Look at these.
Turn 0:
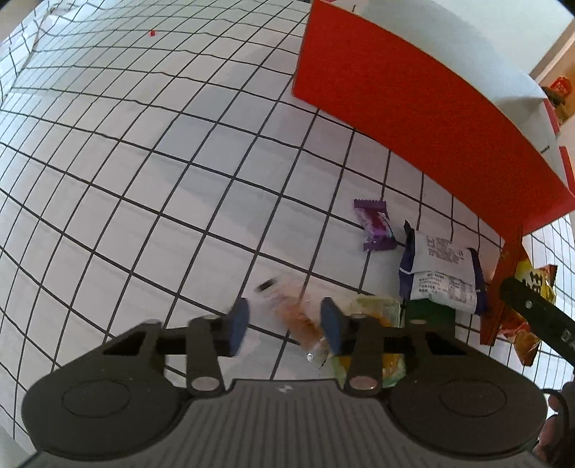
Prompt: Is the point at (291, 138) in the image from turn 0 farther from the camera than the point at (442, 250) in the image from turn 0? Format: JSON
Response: {"estimate": true}

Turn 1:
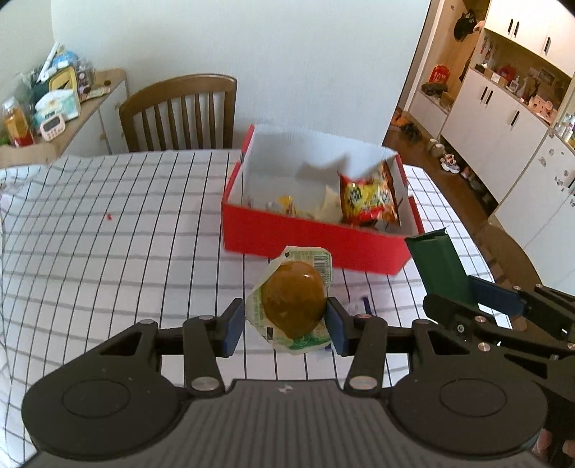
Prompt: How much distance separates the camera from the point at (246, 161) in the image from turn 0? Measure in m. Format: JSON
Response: {"estimate_m": 0.200}

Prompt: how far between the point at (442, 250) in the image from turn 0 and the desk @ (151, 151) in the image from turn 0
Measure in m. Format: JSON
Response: {"estimate_m": 0.242}

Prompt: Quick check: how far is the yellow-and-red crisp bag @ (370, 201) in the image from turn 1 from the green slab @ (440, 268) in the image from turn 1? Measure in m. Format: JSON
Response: {"estimate_m": 0.216}

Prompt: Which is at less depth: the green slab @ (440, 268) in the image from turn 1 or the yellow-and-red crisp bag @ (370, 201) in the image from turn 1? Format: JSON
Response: {"estimate": "green slab"}

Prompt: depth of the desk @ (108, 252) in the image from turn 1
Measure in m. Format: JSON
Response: {"estimate_m": 0.367}

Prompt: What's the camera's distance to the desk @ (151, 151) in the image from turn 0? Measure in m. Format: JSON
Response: {"estimate_m": 0.192}

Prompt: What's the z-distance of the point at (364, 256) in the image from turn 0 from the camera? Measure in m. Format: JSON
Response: {"estimate_m": 0.189}

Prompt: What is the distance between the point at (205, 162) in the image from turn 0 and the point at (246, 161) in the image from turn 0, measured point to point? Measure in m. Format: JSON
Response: {"estimate_m": 0.032}

